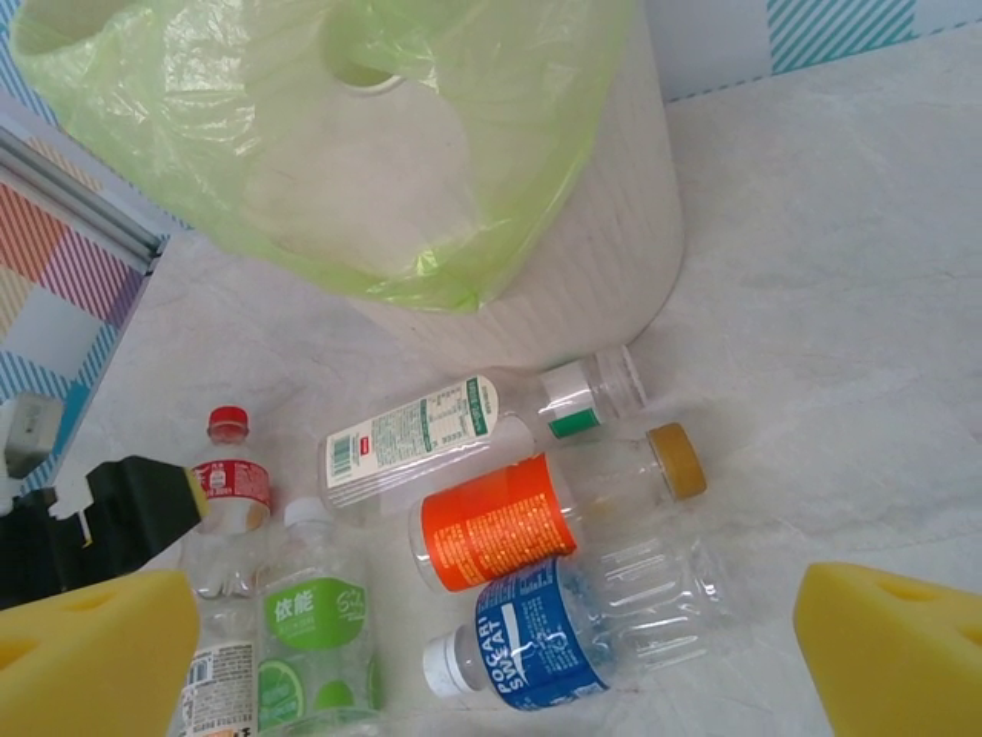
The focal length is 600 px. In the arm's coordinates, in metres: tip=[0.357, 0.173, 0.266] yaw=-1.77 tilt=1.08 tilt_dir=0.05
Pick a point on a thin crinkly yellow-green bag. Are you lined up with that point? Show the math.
Thin crinkly yellow-green bag: pixel (390, 149)
Going straight down, the gripper lands at: (717, 700)
Offset right in the image ≈ -0.049 m
Offset up in the image ≈ 0.162 m
Image right, in the arm's axes = (cos(yaw), sin(yaw)) = (cos(-1.77), sin(-1.77)) = (-0.198, -0.980)
Image up, in the arm's axes = (-sin(yaw), cos(yaw)) = (0.980, -0.198)
Move = offset right · image right + offset up · image up = -0.049 · (-0.198, -0.980) + 0.162 · (0.980, -0.198) = (0.168, 0.016) m
Goal = tip + move = (0.357, 0.173) + (0.168, 0.016) = (0.525, 0.189) m
Distance to move = √(0.168² + 0.016²) = 0.169 m
Lined up (within 0.02 m)? 0.169 ≥ 0.02, so no
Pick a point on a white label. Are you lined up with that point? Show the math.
White label: pixel (454, 415)
Going straight down, the gripper lands at: (717, 700)
Offset right in the image ≈ -0.109 m
Offset up in the image ≈ 0.147 m
Image right, in the arm's axes = (cos(yaw), sin(yaw)) = (cos(-1.77), sin(-1.77)) = (-0.198, -0.980)
Image up, in the arm's axes = (-sin(yaw), cos(yaw)) = (0.980, -0.198)
Move = offset right · image right + offset up · image up = -0.109 · (-0.198, -0.980) + 0.147 · (0.980, -0.198) = (0.166, 0.078) m
Goal = tip + move = (0.357, 0.173) + (0.166, 0.078) = (0.523, 0.251) m
Distance to move = √(0.166² + 0.078²) = 0.183 m
Lined up (within 0.02 m)? 0.183 ≥ 0.02, so no
